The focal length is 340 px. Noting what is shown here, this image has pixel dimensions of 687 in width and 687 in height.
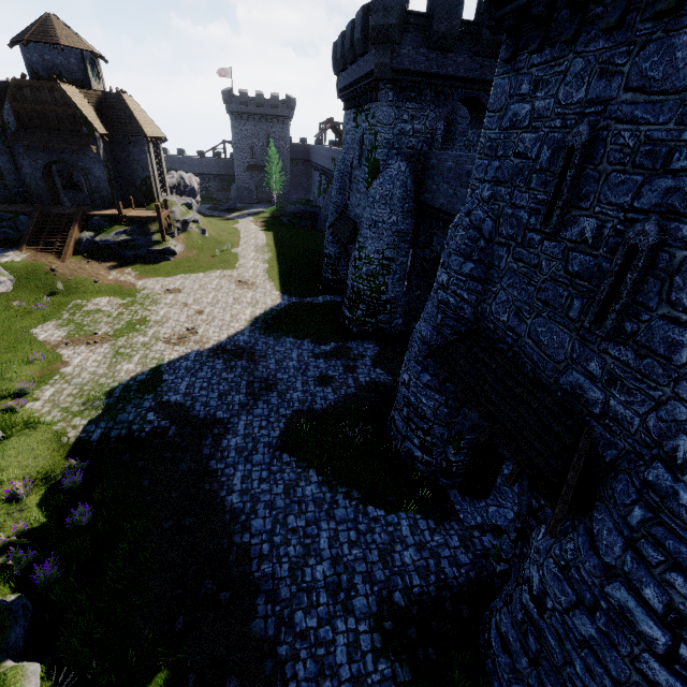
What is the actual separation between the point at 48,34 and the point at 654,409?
44.2 meters

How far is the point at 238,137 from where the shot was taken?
59719 millimetres

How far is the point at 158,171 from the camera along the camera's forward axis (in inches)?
1412

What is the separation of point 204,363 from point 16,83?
1095 inches

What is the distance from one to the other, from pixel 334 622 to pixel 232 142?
69.2m

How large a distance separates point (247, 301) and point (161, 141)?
2253cm

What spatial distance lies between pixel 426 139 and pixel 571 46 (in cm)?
1323

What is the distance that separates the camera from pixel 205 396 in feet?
53.2

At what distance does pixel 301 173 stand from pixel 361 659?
7211 cm

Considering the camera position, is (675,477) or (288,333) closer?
(675,477)

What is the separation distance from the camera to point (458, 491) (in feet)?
42.1

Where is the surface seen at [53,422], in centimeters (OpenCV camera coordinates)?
(-1168, 317, 1382)

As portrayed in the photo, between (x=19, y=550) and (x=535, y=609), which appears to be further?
(x=19, y=550)

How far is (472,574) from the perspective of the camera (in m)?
10.4

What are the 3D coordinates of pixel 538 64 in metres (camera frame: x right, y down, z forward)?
(4.44, -6.35, 7.83)

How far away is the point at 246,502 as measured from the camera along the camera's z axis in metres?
11.8

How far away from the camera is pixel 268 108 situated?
5812 cm

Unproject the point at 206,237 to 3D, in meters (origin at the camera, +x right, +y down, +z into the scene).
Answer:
(-14.75, -11.40, 37.03)

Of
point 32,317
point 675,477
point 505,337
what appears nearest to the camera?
point 675,477

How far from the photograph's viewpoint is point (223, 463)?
521 inches

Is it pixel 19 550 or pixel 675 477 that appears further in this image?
pixel 19 550

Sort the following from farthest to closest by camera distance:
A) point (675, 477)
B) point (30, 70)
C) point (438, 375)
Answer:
point (30, 70) → point (438, 375) → point (675, 477)

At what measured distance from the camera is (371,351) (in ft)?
70.0
